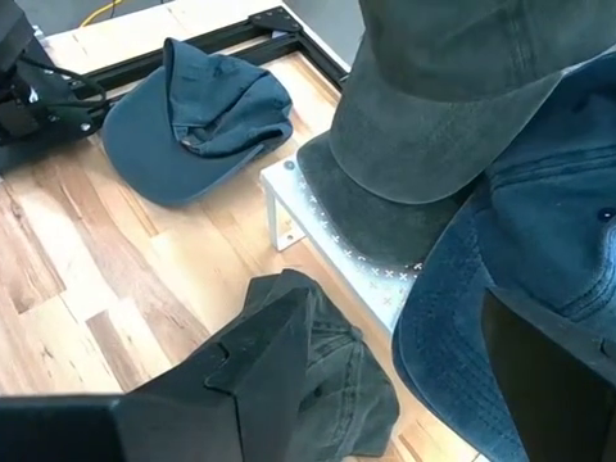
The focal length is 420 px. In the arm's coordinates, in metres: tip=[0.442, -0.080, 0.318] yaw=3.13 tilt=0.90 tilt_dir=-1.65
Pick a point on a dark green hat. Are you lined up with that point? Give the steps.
Dark green hat: at (317, 366)
Spot straight below the gripper: (347, 421)
Gap right in the picture ~ -0.028 m
Gap up in the picture ~ 0.045 m
Picture right, in the arm's axes = (cos(yaw), sin(yaw)) = (cos(3.13), sin(3.13)) = (-1.000, 0.012)
Picture up, in the arm's axes = (-sin(yaw), cos(yaw)) = (-0.012, -1.000)
Move = gap right * picture right + gap up * picture up = -0.028 * (-1.000, 0.012) + 0.045 * (-0.012, -1.000) = (0.027, -0.045) m
Goal = tip + move = (0.442, -0.080) + (0.027, -0.045) = (0.469, -0.125) m
Distance to move = sqrt(0.027**2 + (-0.045)**2) = 0.052 m
Lined up (within 0.02 m)? 0.052 >= 0.02, so no
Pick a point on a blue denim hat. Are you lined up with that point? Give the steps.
Blue denim hat: at (612, 220)
Spot straight below the gripper: (347, 421)
Gap right in the picture ~ 0.123 m
Gap up in the picture ~ 0.073 m
Picture right, in the arm's axes = (cos(yaw), sin(yaw)) = (cos(3.13), sin(3.13)) = (-1.000, 0.012)
Picture up, in the arm's axes = (-sin(yaw), cos(yaw)) = (-0.012, -1.000)
Move = gap right * picture right + gap up * picture up = 0.123 * (-1.000, 0.012) + 0.073 * (-0.012, -1.000) = (-0.124, -0.072) m
Goal = tip + move = (0.442, -0.080) + (-0.124, -0.072) = (0.318, -0.152) m
Distance to move = sqrt((-0.124)**2 + (-0.072)**2) = 0.143 m
Lined up (within 0.02 m)? 0.143 >= 0.02, so no
